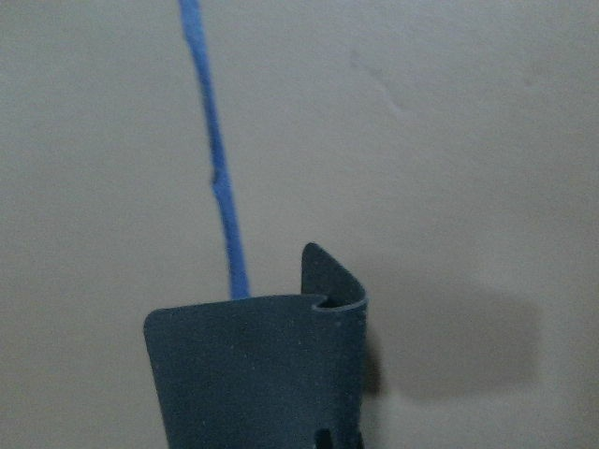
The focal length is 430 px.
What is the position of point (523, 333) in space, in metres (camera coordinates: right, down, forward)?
(0.082, 0.041, 0.159)

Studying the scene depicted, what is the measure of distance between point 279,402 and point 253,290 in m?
0.060

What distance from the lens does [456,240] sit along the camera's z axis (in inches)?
6.41

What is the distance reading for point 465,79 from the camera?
156 millimetres

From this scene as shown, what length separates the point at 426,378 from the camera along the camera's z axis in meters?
0.171

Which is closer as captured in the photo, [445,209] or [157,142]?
[445,209]

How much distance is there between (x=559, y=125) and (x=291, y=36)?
0.104 metres

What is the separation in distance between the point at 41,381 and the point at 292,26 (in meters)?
0.219

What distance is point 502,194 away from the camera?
157 mm

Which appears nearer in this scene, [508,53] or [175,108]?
[508,53]

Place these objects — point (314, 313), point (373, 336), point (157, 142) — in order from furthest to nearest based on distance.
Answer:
point (157, 142) → point (373, 336) → point (314, 313)

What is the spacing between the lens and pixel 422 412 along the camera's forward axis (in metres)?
0.173

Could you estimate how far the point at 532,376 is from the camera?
0.160m

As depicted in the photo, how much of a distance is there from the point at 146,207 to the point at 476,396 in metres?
0.161

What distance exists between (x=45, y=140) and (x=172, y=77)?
3.06 inches

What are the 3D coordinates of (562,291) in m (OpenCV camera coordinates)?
(0.094, 0.024, 0.154)

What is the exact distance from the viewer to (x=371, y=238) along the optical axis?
172 millimetres

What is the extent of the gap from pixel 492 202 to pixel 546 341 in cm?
5.4

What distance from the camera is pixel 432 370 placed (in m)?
0.170

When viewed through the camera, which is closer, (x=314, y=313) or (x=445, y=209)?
(x=314, y=313)

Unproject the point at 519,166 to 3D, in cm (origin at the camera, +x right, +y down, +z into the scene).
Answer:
(7.8, -2.0, 15.4)

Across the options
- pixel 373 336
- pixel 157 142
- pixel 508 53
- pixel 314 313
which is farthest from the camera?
pixel 157 142

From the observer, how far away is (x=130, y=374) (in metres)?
0.213
